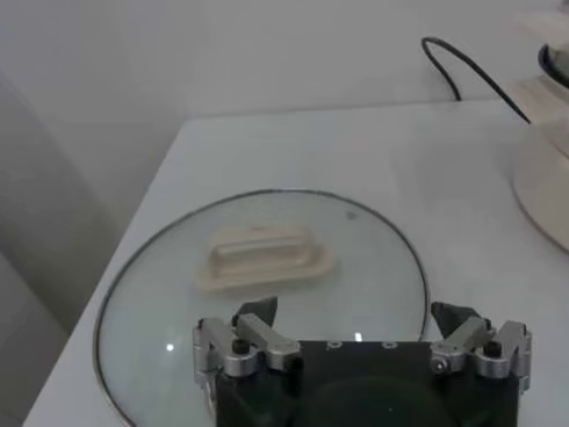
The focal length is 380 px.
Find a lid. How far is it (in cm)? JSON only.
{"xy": [362, 302], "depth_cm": 33.0}
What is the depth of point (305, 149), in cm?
53.9
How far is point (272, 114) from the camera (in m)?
0.628
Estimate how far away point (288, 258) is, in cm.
31.9
